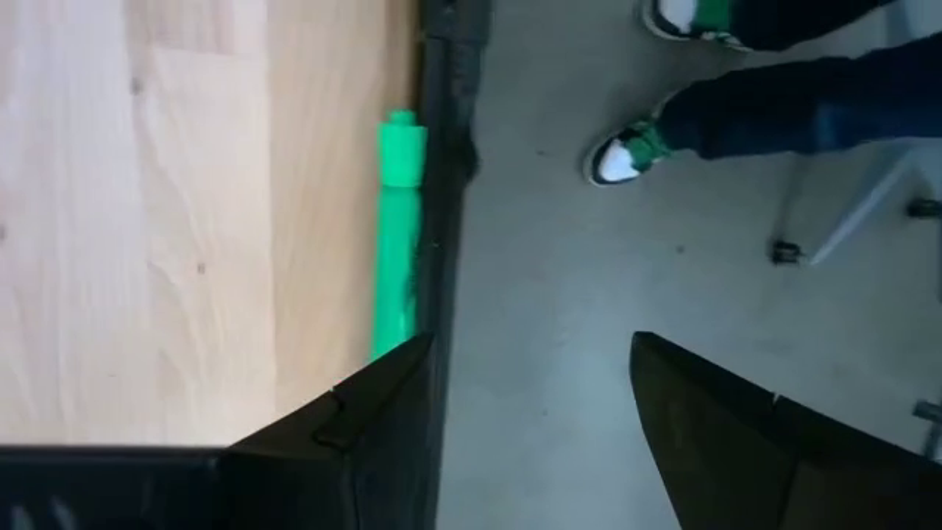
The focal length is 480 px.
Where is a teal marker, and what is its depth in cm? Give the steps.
Position in the image: (401, 133)
Endpoints: (378, 235), (418, 236)
Apparent span = √((418 - 378)² + (236 - 235)²) = 40 px
True span ≈ 1.6 cm
Distance = focal length × true span / apparent span = 480 × 1.6 / 40 = 19.2 cm
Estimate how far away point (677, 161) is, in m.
1.04
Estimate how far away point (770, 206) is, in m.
1.11
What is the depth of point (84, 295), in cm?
18.3
